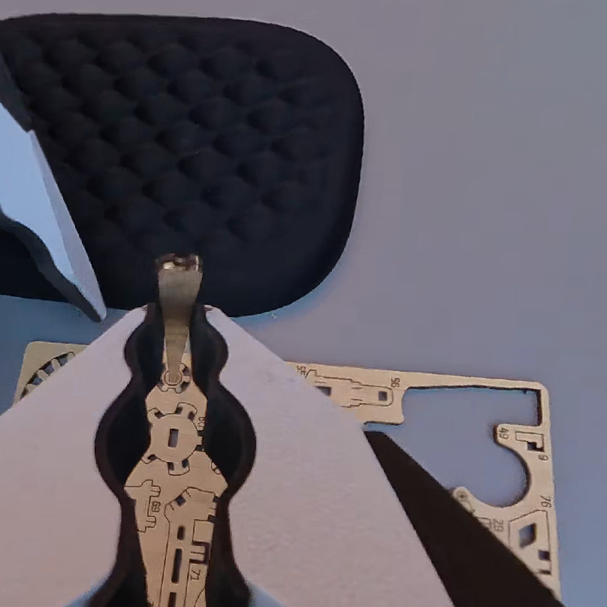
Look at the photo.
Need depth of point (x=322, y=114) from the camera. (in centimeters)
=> About 24.0 centimeters.
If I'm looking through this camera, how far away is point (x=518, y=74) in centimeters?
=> About 27.4 centimeters.
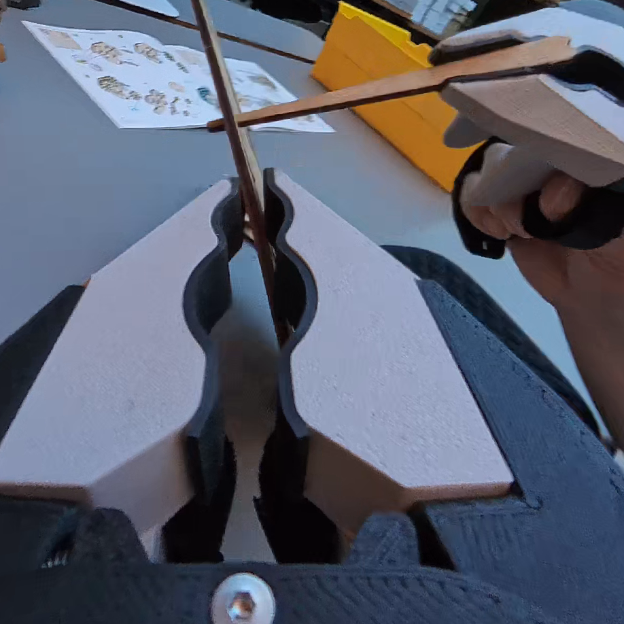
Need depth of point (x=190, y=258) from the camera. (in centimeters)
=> About 9.9 centimeters.
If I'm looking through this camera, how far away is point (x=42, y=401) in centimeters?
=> About 7.4 centimeters.
